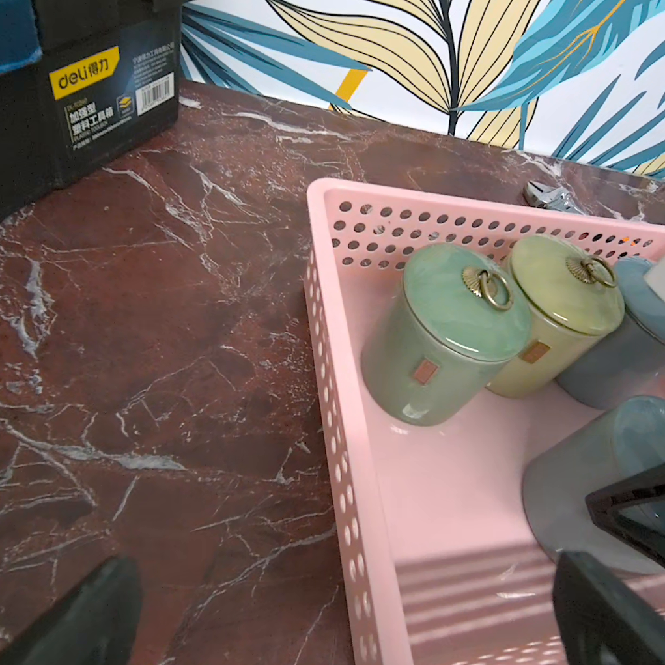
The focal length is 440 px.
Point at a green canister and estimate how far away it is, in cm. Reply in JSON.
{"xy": [453, 332], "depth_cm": 23.0}
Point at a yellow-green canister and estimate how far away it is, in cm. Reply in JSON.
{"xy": [566, 281], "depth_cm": 27.3}
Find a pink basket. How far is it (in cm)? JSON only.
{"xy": [449, 574], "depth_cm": 24.8}
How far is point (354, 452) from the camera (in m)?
0.18
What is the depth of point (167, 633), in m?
0.20
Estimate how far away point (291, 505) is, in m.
0.24
